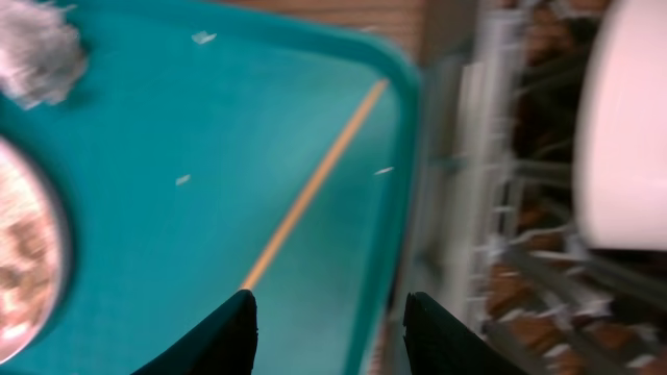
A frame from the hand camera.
Range to pixel column 355, row 232 in centimeters? Just the number.

22.8

Quick check: how far is pixel column 164, row 322 from pixel column 202, row 335 in centimeters? Just the number.

21.0

Which lies at the greater depth: pixel column 238, row 30 or pixel column 202, row 335?

pixel column 238, row 30

How far from the camera would you say pixel column 164, row 322 is in centimeters? Just the number.

24.1

